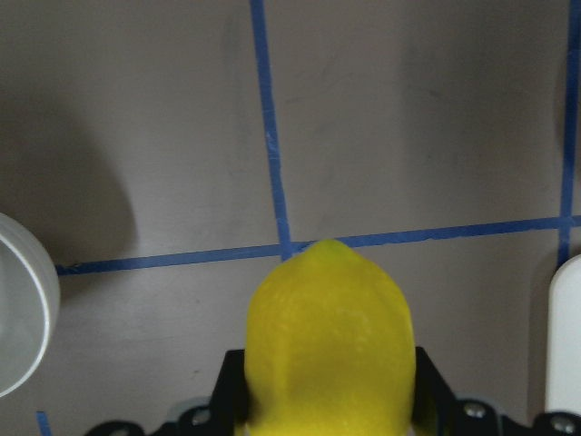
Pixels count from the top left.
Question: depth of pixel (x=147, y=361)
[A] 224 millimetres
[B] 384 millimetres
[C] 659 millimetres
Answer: B

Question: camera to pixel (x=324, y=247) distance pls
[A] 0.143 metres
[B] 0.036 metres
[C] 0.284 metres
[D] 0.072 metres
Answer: A

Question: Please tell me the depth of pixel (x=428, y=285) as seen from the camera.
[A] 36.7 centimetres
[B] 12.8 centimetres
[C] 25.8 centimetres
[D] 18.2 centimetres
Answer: A

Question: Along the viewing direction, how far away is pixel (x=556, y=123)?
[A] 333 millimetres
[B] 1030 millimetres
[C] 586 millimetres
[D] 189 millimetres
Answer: A

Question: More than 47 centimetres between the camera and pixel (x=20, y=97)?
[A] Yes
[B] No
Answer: B

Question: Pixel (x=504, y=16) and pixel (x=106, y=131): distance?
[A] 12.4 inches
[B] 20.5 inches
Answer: A

